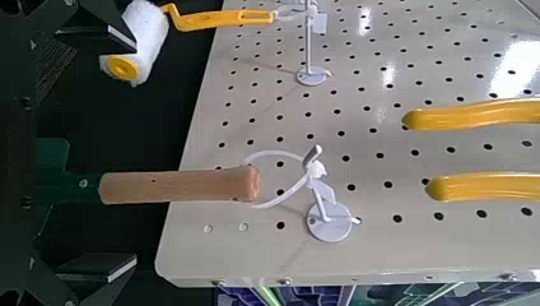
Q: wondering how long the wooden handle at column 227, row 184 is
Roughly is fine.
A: 9 cm.
